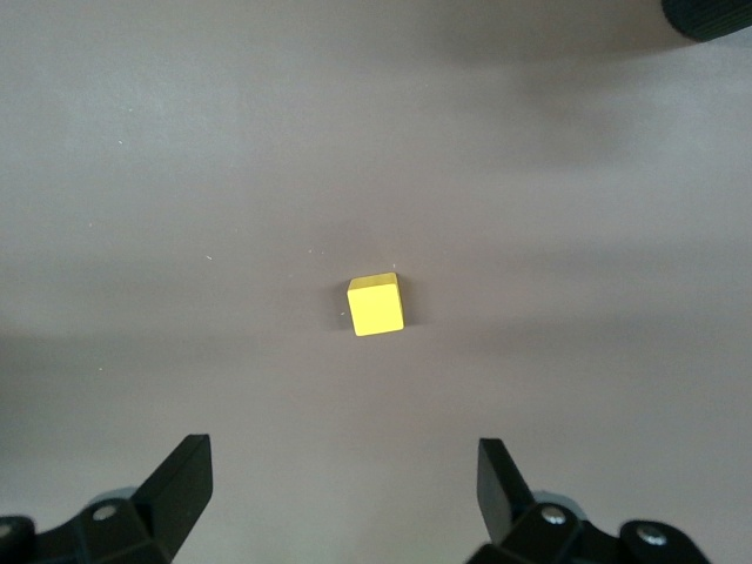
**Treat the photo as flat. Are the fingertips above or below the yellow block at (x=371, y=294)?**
below

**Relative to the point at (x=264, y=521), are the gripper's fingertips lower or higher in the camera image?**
higher

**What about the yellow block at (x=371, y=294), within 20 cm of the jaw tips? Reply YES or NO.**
NO

